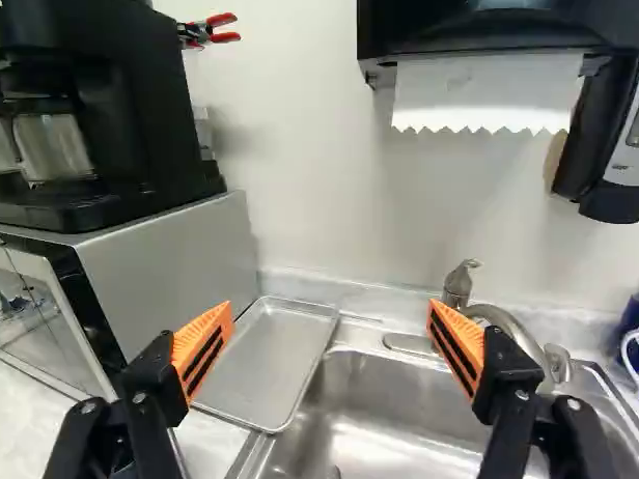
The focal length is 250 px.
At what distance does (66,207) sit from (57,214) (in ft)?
0.043

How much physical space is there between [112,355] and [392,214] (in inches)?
21.49

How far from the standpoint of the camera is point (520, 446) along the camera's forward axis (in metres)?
0.079

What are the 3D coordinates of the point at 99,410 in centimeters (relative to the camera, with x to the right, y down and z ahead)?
(-9.2, 7.2, 10.1)

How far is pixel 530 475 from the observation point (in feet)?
1.428

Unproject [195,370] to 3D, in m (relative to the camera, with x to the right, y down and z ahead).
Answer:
(-0.067, 0.072, 0.133)

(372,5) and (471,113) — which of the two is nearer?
(372,5)

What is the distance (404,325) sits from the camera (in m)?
0.602

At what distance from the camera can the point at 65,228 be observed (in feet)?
1.067

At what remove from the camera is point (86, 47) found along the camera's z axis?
31.0 cm

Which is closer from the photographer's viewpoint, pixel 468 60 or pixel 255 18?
pixel 468 60

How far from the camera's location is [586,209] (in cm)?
37.4

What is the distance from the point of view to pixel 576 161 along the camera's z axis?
1.280 ft

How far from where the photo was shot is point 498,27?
9.71 inches

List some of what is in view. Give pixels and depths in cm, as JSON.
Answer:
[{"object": "paper towel dispenser", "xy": [484, 23], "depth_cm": 24.8}, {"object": "shallow metal tray", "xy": [272, 359], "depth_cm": 52.1}, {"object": "sink basin", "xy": [386, 428], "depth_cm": 54.0}, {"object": "coffee maker", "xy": [102, 107], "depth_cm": 35.9}]

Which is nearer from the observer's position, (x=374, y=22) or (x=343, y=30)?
(x=374, y=22)

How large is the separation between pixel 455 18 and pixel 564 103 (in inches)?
6.09
